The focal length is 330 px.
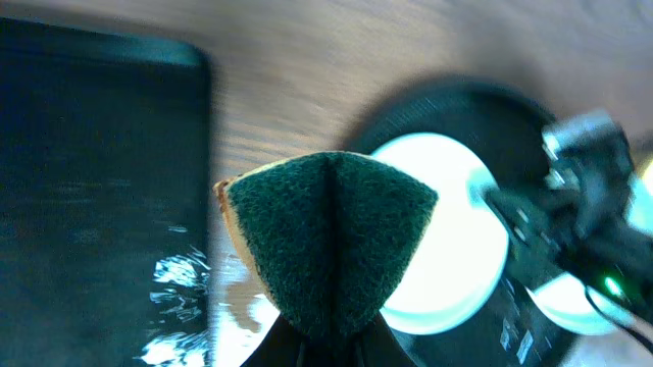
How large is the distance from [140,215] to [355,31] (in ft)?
0.822

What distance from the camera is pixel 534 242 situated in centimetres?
27.5

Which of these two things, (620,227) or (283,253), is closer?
(283,253)

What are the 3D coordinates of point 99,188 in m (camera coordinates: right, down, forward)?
(-0.172, 0.003, 0.247)

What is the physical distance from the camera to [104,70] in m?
0.247

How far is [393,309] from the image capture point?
0.328m

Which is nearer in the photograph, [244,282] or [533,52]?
[244,282]

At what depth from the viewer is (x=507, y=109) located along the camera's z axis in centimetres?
37.5

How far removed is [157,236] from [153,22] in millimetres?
169

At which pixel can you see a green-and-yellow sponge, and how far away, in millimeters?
(327, 240), 74 millimeters

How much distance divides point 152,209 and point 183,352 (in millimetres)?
119

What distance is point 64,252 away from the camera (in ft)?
0.787

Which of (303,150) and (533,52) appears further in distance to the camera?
(533,52)

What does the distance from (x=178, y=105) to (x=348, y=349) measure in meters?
0.253

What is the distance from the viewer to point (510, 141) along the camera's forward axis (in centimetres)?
37.7

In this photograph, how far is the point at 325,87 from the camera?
1.009ft

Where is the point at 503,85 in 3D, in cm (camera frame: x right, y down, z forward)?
(20.0, -11.4, 37.7)

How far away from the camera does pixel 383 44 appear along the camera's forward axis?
32.7cm
